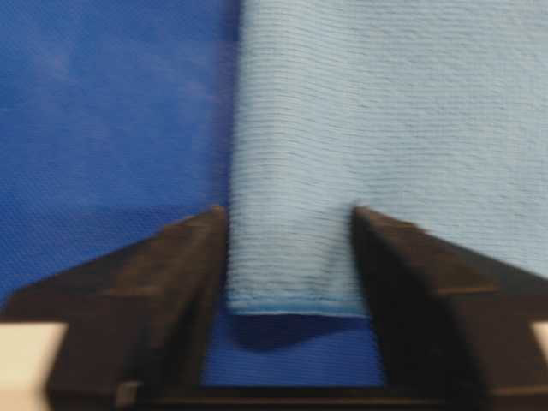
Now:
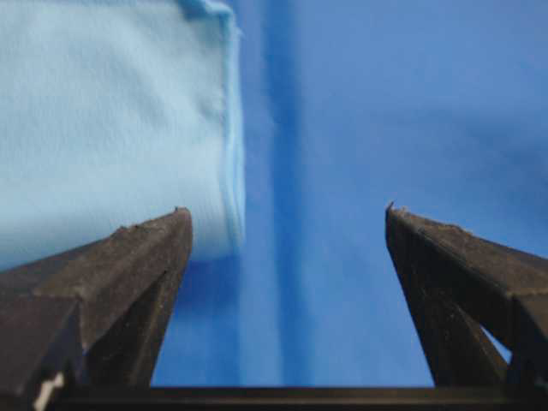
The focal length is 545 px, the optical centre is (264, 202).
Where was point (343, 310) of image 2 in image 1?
out of view
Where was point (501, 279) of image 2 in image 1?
on the gripper
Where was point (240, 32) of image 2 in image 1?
out of view
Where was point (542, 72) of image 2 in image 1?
out of view
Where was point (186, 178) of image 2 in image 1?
out of view
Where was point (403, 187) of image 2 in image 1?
out of view
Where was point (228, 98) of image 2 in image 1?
out of view
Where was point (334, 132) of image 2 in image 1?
out of view
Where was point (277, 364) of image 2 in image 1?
out of view
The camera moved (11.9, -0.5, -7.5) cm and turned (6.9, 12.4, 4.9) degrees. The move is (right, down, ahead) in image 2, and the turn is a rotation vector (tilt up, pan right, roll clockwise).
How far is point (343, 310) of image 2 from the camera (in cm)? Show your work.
Same point in image 1: out of view, so can't triangulate
Depth by eye ≈ 25.0 cm
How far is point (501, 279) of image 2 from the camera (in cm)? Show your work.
Same point in image 1: it moves with the camera, so can't triangulate
Depth by eye ≈ 9.2 cm
